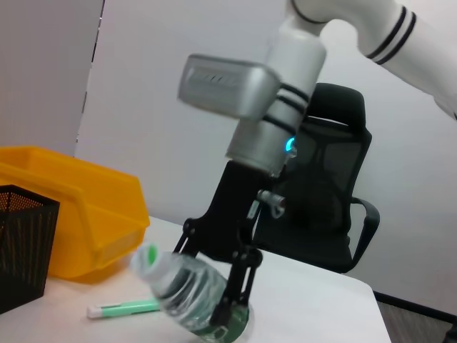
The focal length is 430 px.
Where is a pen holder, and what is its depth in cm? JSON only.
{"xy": [29, 214], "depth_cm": 42.9}
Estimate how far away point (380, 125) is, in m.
2.59
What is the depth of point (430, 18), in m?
2.26
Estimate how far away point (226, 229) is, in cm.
41.2
